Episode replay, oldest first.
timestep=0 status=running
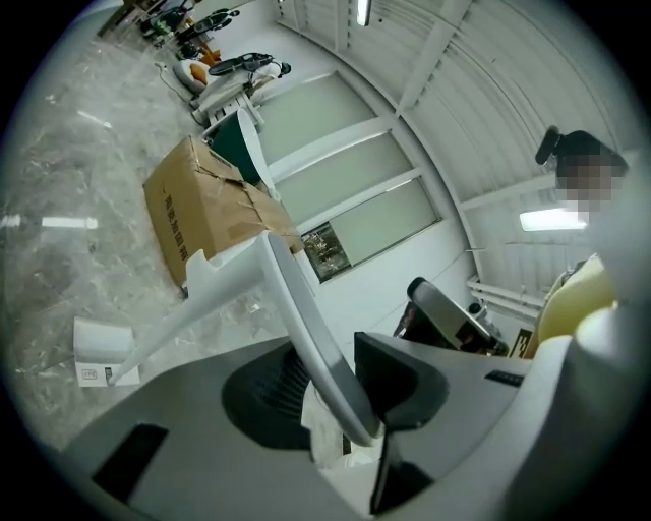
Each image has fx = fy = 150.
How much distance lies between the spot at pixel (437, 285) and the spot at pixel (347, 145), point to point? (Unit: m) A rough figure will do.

approx. 2.4 meters

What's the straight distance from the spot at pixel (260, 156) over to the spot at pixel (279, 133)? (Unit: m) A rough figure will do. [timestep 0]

approx. 0.6 meters

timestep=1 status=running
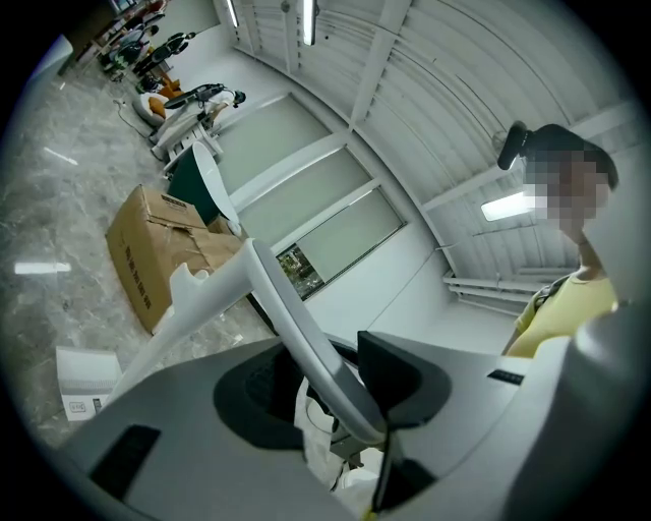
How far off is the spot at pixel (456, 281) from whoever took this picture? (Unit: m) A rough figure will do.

approx. 1.8 meters

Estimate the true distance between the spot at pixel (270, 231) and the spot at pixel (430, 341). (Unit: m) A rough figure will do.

approx. 2.8 meters

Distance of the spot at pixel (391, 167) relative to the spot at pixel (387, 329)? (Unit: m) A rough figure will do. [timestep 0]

approx. 2.3 meters

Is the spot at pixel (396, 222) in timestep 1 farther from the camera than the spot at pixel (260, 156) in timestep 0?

yes

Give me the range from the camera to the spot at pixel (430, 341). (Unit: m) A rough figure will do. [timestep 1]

approx. 1.8 meters

